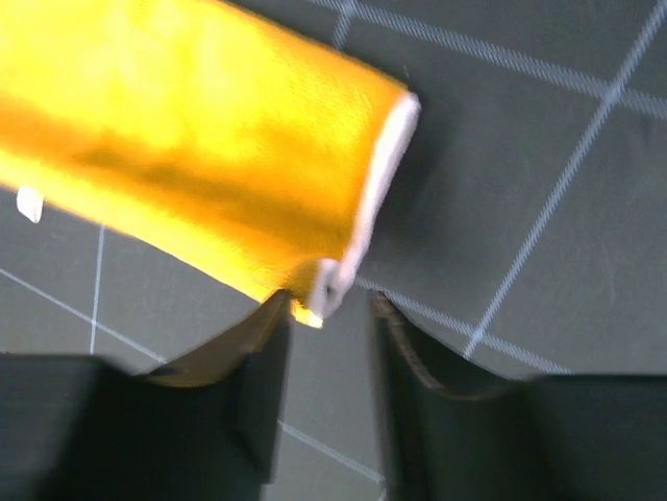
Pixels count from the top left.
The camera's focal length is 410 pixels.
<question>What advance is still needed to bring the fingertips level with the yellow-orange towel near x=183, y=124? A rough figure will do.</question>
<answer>About 7 centimeters.</answer>
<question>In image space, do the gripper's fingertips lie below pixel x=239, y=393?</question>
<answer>No.</answer>
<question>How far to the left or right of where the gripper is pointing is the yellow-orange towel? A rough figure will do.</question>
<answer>Left: 6 centimeters.</answer>
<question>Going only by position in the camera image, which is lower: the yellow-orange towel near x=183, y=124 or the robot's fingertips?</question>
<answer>The robot's fingertips.</answer>
